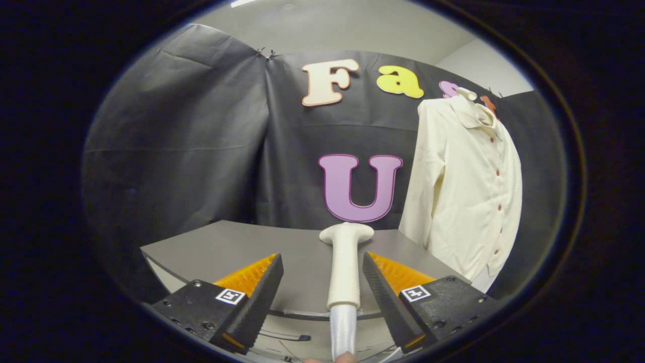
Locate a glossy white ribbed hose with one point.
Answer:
(343, 333)

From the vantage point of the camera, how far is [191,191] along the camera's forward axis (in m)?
0.344

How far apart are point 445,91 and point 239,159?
1061 millimetres

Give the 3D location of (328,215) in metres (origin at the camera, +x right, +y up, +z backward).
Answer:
(0.009, -0.122, -0.646)

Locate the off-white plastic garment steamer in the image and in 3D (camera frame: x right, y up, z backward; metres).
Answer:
[344, 262], at (0.022, -0.101, -0.177)

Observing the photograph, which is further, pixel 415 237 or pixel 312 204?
pixel 312 204

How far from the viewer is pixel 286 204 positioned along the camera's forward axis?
626 mm

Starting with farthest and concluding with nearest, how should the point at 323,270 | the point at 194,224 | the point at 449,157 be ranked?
the point at 194,224 > the point at 449,157 > the point at 323,270

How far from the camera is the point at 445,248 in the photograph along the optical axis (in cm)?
23.2

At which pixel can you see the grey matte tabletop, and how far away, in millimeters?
(227,247), 259 millimeters

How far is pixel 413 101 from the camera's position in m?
0.569

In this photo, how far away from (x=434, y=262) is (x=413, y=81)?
0.865m

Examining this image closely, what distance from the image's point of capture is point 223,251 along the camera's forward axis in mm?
238

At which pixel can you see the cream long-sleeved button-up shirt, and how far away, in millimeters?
(466, 196), 240 millimeters

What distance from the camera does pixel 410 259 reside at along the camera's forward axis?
23.0cm

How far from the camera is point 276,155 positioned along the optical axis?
1.960 feet

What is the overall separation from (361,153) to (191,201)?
596 mm

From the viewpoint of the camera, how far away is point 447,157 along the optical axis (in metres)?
0.253

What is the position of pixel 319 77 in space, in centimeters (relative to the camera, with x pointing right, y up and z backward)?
(-3.3, 56.8, -58.4)

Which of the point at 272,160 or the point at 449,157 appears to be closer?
the point at 449,157

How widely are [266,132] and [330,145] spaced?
0.250 metres
